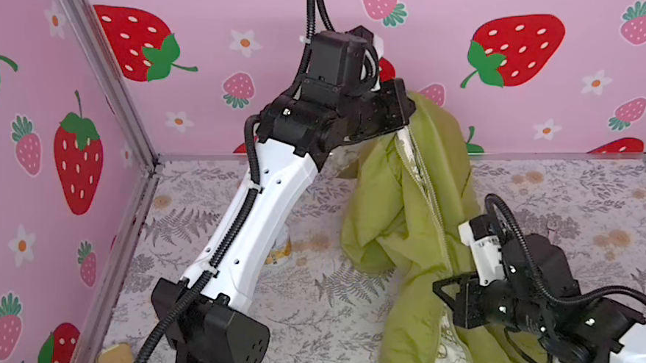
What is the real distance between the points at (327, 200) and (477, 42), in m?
0.448
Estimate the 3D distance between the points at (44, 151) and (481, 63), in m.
0.812
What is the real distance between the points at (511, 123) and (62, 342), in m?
0.993
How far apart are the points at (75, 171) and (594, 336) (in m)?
0.917
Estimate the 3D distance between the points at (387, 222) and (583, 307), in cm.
35.8
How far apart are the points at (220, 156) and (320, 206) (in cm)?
28.9
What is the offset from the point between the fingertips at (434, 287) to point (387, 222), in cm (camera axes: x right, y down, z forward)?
-6.9, -9.6, 8.5
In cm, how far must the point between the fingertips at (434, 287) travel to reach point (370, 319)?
22.7
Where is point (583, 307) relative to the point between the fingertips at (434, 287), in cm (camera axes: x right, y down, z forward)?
15.3, -0.4, -18.2
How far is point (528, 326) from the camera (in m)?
0.654
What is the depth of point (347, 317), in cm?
98.9
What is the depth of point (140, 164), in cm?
124.9
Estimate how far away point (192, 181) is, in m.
1.197
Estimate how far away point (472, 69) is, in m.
1.099
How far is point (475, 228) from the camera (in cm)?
72.6
